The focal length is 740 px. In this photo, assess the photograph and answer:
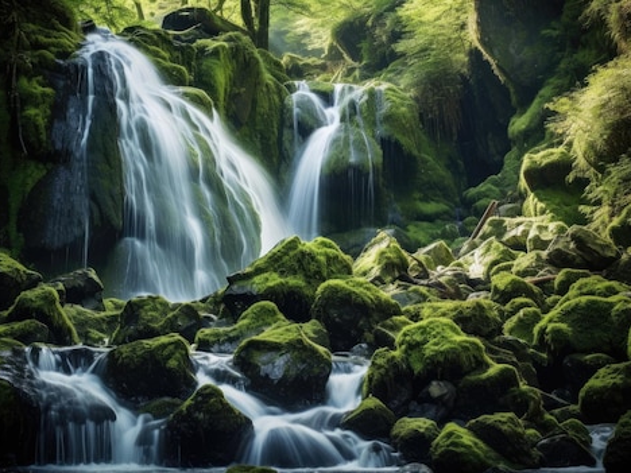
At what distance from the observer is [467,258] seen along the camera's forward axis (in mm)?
18282

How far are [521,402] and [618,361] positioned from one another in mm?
2259

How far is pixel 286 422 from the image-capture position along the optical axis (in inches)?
334

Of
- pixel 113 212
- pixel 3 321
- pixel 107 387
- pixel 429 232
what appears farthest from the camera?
pixel 429 232

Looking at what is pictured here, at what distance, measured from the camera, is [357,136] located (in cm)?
2400

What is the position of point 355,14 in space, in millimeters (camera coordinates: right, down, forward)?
(1764, -9885, 32886)

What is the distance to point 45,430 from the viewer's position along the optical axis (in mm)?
7431

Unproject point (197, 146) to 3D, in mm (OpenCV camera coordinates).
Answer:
(-2909, -2227, 18164)

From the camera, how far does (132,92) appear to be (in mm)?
17727

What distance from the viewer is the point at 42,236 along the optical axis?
14023mm

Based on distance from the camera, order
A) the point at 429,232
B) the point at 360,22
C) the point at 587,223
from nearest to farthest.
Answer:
1. the point at 587,223
2. the point at 429,232
3. the point at 360,22

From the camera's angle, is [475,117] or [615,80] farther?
[475,117]

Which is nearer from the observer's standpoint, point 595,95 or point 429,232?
point 595,95

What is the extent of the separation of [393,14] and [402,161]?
348 inches

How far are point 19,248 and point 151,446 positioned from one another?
292 inches

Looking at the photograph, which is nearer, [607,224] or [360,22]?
[607,224]

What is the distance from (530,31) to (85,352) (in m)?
19.6

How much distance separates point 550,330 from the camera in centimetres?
1063

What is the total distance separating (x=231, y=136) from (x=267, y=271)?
962 centimetres

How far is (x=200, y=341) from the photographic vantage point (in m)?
10.5

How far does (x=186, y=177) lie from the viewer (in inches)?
686

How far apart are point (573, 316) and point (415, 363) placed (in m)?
3.12

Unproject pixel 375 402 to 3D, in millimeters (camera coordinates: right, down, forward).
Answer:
(694, 1919, 8570)
